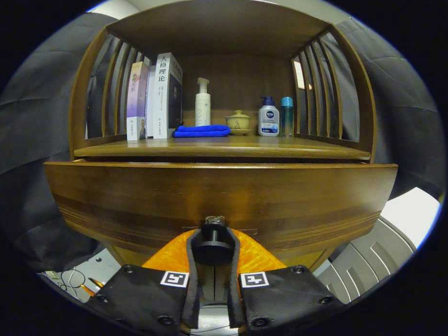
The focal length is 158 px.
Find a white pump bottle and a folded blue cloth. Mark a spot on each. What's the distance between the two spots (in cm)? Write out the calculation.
White pump bottle: at (203, 104), depth: about 40.5 cm
Folded blue cloth: at (201, 129), depth: about 37.2 cm
Offset in the image plane: about 9.6 cm
Depth offset = 40.5 - 37.2 = 3.3 cm
Total distance = sqrt(offset in the image plane^2 + depth offset^2) = sqrt(9.6^2 + 3.3^2) = 10.2 cm
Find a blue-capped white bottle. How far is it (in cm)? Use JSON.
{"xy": [268, 117], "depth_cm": 41.9}
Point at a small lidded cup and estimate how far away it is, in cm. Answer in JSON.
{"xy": [237, 123], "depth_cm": 42.5}
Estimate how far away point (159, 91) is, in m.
0.318
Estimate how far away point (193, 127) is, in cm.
37.2
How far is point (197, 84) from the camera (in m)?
0.484
